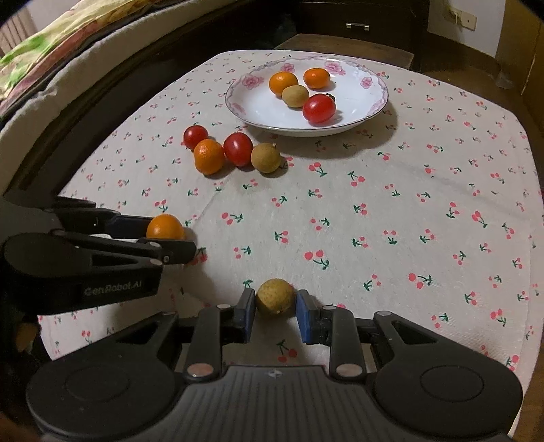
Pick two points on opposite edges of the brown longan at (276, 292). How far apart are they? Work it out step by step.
True size ≈ 2.2 cm
Opposite edges: (275, 315), (277, 278)
Size in pixels = √((277 - 275)² + (315 - 278)²) = 37 px
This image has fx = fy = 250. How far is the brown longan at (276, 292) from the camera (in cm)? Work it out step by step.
Distance = focal length × true size / size in pixels = 250 × 2.2 / 37 = 14.9 cm
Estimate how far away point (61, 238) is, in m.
0.099
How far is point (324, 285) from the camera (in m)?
0.179
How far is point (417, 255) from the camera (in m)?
0.176
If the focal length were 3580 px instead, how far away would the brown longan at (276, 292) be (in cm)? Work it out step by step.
Distance = focal length × true size / size in pixels = 3580 × 2.2 / 37 = 212.9 cm
